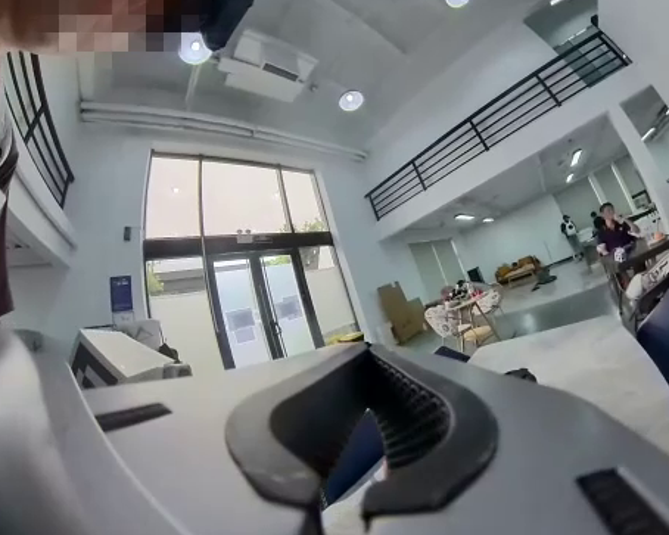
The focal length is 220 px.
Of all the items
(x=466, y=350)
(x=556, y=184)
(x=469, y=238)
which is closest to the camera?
(x=466, y=350)

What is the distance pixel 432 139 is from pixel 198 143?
15.825 ft

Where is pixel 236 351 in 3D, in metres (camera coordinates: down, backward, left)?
(1.366, -3.516, 1.598)

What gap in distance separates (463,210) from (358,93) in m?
3.755

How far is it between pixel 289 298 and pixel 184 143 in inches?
140.05

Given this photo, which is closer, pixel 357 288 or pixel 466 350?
pixel 466 350

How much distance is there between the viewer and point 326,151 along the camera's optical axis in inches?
205.92

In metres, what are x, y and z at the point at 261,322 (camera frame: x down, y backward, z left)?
(0.948, -3.865, 1.267)

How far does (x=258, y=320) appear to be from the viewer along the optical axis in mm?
3849

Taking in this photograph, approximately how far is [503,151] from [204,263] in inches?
215.11

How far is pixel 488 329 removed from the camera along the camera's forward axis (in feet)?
7.996

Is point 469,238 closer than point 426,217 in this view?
No

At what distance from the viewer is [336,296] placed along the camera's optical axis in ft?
15.982

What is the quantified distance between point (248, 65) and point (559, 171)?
716.7cm

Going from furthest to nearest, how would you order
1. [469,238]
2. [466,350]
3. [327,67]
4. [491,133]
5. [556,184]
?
1. [469,238]
2. [556,184]
3. [327,67]
4. [491,133]
5. [466,350]

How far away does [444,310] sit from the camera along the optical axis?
7.520 feet

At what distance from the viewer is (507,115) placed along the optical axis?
105.42 inches

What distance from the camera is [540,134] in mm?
2263

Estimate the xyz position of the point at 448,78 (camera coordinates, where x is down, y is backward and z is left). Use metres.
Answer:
(-4.056, -3.367, -2.336)

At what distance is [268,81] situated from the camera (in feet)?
10.822

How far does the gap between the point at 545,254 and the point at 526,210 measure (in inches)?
68.46

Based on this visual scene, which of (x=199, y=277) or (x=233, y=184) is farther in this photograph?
(x=233, y=184)

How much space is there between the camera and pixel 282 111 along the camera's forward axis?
4.501m
